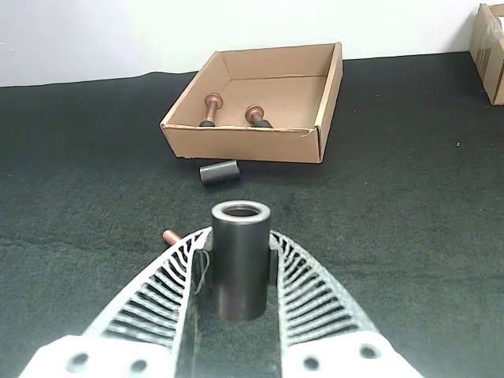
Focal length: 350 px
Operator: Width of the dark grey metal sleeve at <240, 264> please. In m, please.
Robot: approximately 0.02 metres
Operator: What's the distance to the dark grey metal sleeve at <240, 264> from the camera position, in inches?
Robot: approximately 5 inches
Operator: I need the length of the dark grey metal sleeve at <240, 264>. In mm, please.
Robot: approximately 40 millimetres
